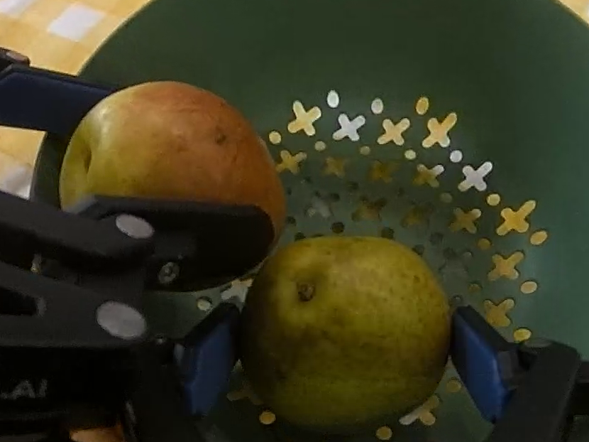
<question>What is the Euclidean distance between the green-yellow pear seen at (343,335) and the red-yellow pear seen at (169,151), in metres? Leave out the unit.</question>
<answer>0.060</answer>
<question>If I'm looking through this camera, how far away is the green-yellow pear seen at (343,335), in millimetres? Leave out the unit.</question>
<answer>119</answer>
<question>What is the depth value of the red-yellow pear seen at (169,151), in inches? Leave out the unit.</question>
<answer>4.8</answer>
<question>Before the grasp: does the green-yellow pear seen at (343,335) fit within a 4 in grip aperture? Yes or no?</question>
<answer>Yes</answer>
